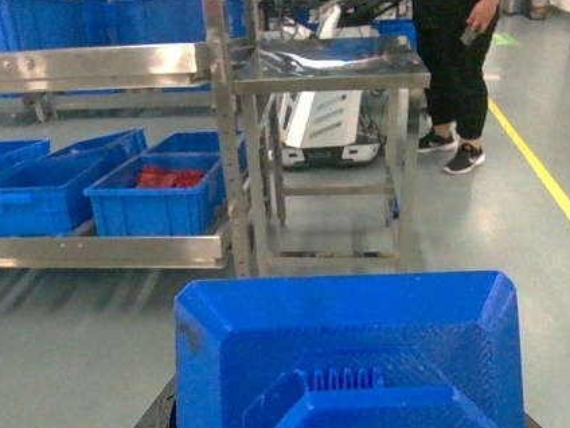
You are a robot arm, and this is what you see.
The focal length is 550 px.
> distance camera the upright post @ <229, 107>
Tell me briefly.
The camera sees the upright post @ <229, 107> at a depth of 155.5 cm.
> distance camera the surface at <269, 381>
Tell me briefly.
The camera sees the surface at <269, 381> at a depth of 6.5 cm.
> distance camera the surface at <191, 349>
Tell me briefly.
The camera sees the surface at <191, 349> at a depth of 7.0 cm.
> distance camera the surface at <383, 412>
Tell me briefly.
The camera sees the surface at <383, 412> at a depth of 6.1 cm.
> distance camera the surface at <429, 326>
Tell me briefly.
The camera sees the surface at <429, 326> at a depth of 6.7 cm.
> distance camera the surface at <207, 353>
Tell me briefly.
The camera sees the surface at <207, 353> at a depth of 6.6 cm.
